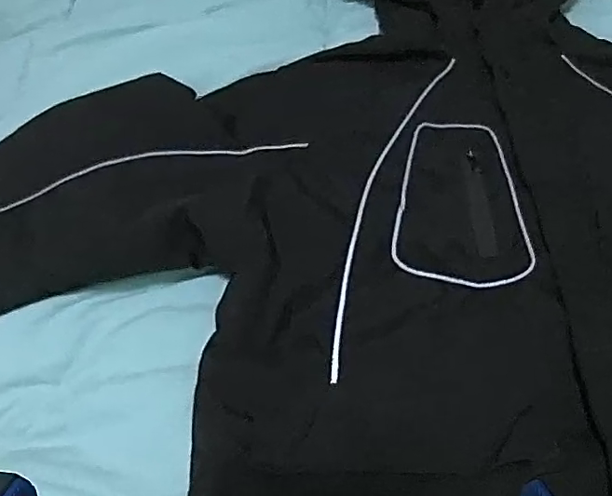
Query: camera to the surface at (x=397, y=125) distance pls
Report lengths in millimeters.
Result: 520
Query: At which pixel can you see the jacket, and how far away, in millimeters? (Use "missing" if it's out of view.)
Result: (x=444, y=344), 377 millimetres
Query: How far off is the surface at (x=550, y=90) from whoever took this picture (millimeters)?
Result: 532
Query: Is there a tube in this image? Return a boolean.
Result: false
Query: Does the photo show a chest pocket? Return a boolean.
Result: true
